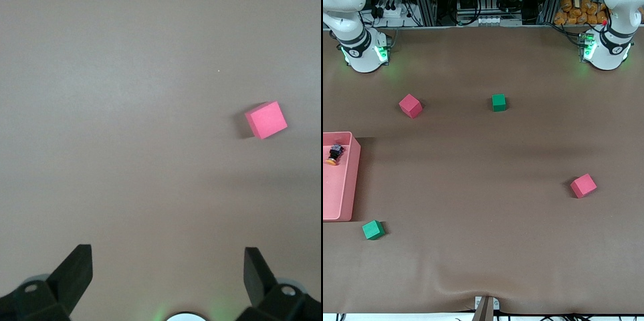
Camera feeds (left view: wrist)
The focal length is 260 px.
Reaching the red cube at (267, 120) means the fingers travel 0.181 m to the right, 0.119 m up and 0.382 m forward.
